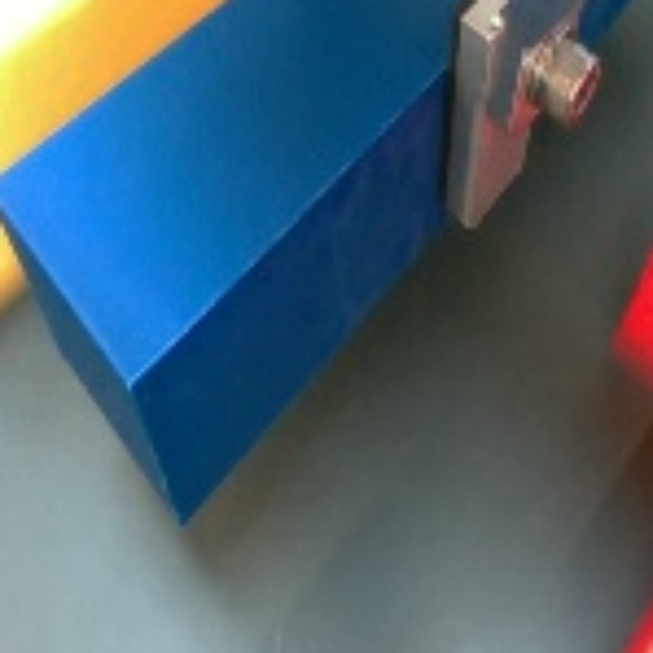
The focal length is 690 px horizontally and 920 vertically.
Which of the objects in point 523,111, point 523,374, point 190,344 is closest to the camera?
point 190,344

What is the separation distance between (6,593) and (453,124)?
0.113 metres

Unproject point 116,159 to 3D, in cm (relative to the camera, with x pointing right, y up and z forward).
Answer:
(-3.1, 1.9, 10.3)

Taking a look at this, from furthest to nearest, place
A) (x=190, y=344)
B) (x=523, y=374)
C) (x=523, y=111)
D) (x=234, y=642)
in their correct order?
(x=523, y=374) → (x=234, y=642) → (x=523, y=111) → (x=190, y=344)

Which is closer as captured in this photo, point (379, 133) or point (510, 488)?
point (379, 133)

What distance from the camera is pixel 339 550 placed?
14.6cm

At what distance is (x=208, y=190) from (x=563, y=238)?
10.9 cm

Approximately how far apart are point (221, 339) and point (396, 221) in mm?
39

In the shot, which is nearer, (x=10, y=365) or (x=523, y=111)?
(x=523, y=111)

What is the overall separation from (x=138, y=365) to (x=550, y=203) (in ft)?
0.421

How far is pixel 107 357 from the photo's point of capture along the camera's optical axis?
8.8 centimetres

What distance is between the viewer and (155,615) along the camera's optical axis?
14.2 centimetres

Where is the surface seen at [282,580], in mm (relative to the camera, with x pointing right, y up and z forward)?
(-9, -39, 144)

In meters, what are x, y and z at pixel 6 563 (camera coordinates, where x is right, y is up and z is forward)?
(-0.066, -0.036, 0.147)

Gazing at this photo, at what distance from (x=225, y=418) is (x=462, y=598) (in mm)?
64

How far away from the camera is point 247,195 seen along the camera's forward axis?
0.099 metres

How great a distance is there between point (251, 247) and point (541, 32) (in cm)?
5.3

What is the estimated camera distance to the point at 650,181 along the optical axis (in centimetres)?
18.2

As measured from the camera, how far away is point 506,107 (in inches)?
4.34

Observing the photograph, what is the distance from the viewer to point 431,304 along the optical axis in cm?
16.9

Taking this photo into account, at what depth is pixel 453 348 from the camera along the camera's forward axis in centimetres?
16.4

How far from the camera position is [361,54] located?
11.3 cm
